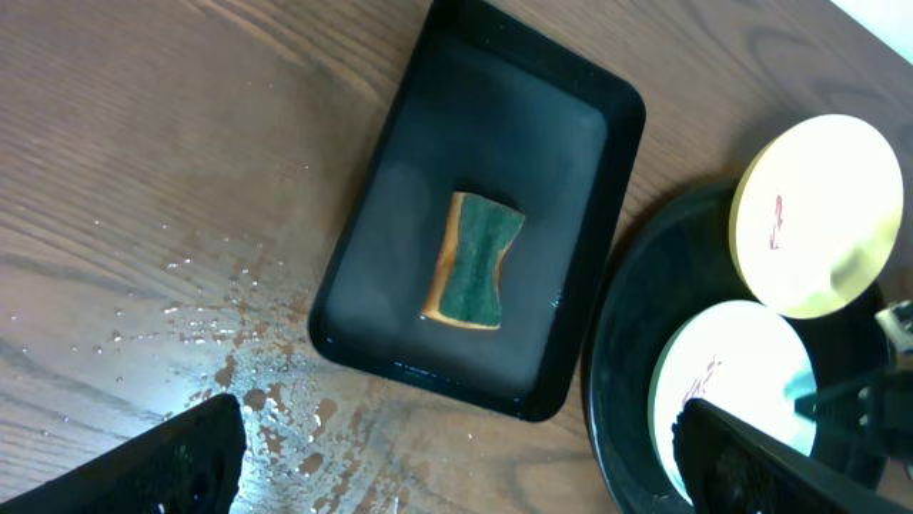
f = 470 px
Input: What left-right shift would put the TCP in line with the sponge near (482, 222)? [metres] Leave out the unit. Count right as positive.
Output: +0.016
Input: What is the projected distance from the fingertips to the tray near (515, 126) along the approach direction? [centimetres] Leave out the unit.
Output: 31.1
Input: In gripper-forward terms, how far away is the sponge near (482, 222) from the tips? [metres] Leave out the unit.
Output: 0.234
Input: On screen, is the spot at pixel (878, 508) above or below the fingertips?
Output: below
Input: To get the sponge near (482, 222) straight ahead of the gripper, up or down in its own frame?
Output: down
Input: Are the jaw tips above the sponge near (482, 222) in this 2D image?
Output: no
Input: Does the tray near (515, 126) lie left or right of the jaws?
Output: right
